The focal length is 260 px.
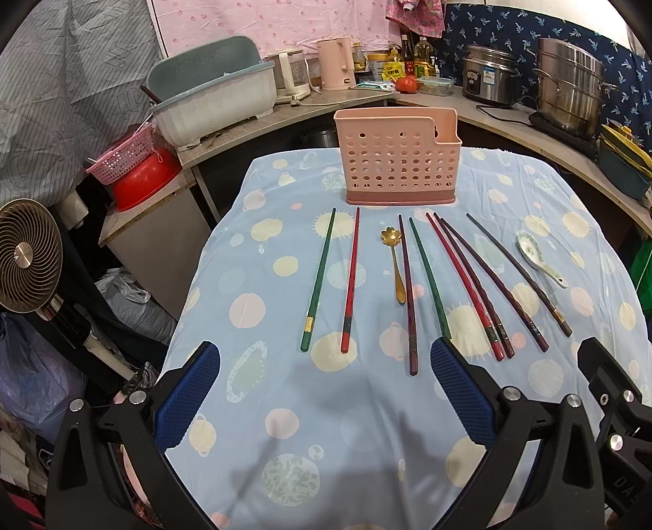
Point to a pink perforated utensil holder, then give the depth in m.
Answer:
[398, 158], 0.342 m

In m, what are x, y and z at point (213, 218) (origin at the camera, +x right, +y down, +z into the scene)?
(-0.366, -0.152, 0.776)

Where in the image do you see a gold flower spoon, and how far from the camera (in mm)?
[394, 261], 322 mm

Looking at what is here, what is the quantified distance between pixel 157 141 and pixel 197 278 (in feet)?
2.279

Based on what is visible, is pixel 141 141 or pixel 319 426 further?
pixel 141 141

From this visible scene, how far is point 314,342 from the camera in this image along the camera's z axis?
0.260 meters

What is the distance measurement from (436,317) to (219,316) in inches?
9.98

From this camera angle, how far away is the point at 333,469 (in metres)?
0.168

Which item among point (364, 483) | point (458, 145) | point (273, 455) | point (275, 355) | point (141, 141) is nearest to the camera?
point (364, 483)

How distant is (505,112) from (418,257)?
92.7 centimetres

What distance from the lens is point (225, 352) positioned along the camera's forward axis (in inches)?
10.26

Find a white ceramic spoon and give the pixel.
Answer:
(539, 259)

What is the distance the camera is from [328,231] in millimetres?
374

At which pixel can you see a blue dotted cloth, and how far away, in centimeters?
(281,412), 20.9 centimeters

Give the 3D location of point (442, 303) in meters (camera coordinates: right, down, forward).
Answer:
(0.131, 0.043, 0.268)

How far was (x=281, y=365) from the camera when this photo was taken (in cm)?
24.5

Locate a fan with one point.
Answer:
[22, 255]

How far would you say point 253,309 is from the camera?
29.7cm

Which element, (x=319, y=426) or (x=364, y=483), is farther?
(x=319, y=426)

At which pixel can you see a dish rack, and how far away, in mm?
[213, 101], 589 mm

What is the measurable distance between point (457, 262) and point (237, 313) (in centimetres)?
28.0

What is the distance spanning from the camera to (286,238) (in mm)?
379

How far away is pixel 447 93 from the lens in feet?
2.891
